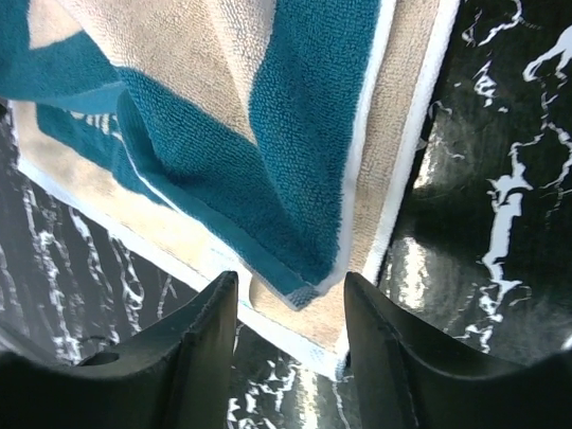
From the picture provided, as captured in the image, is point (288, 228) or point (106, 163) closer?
point (288, 228)

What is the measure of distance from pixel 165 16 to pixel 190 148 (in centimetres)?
5.9

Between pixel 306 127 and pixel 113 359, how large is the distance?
108 millimetres

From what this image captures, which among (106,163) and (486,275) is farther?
(106,163)

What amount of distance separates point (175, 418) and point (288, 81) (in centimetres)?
12.3

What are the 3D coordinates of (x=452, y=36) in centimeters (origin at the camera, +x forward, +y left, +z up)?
(14.2, -5.7, 6.1)

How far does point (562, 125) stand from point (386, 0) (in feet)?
0.236

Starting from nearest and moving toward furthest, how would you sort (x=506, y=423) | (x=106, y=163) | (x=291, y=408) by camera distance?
(x=506, y=423) < (x=291, y=408) < (x=106, y=163)

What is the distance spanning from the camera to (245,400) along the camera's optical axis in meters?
0.264

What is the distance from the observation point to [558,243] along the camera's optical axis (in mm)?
136

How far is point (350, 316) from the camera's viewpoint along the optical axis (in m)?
0.138

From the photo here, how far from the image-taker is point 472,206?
151 mm

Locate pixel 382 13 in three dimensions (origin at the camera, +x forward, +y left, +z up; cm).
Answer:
(14.7, -3.4, 7.1)

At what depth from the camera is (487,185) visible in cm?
14.6

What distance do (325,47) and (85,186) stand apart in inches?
8.62

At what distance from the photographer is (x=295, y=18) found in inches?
6.47

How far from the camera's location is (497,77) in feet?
0.448

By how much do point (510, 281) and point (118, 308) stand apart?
29.7 cm

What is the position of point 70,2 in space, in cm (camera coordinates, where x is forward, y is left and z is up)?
(19.8, 10.1, 9.9)

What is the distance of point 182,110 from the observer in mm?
179

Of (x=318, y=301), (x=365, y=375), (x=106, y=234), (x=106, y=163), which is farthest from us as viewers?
(x=106, y=234)

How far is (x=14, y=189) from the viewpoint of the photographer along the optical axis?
0.415m

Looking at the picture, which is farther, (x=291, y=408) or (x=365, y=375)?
(x=291, y=408)
